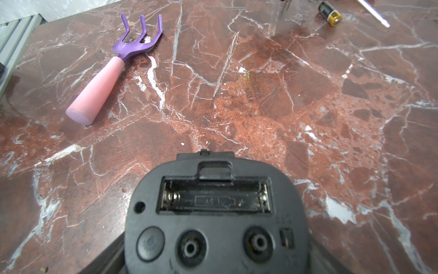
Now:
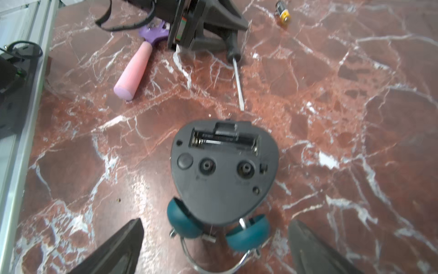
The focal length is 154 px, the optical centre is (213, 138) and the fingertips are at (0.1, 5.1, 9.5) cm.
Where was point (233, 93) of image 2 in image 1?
[213, 115]
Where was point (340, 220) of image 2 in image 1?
out of view
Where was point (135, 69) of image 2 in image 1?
[96, 89]
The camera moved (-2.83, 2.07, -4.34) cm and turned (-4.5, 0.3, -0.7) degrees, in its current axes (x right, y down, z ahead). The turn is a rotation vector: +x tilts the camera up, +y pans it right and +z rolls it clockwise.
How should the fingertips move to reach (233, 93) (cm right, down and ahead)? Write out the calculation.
In image 1: (213, 115)
Lens distortion: small
Without the rotation = (213, 115) rotated by (4.5, -0.3, 0.7) degrees = (213, 102)
Shift in x = 213 − 233 = -20 px
Pixels from centre = 213 − 213 = 0 px
Depth = (focal length × move right − pixels from centre × move ahead) ÷ shift = (154 × (-2.83) − 0 × (-4.34)) ÷ (-20) = (-435.82 − 0) ÷ (-20) = -435.82 ÷ (-20) = 21.8 cm
Right of the camera ≈ 2.7 cm
Down from the camera ≈ -5.9 cm
Offset = (right, down, depth) − fingertips = (2.7, -5.9, 21.8) − (0.1, 5.1, 9.5) = (2.6, -11.0, 12.3) cm
If I closed now, would that point be between the fingertips? no
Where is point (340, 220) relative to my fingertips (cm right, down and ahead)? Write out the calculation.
In image 1: out of view, so can't triangulate
Depth by eye ≈ 14.1 cm
Right of the camera ≈ 11.7 cm
Down from the camera ≈ 7.1 cm
Offset = (right, down, depth) − fingertips = (11.7, 7.1, 14.1) − (0.1, 5.1, 9.5) = (11.6, 2.0, 4.6) cm
If I closed now, would that point be between the fingertips? no
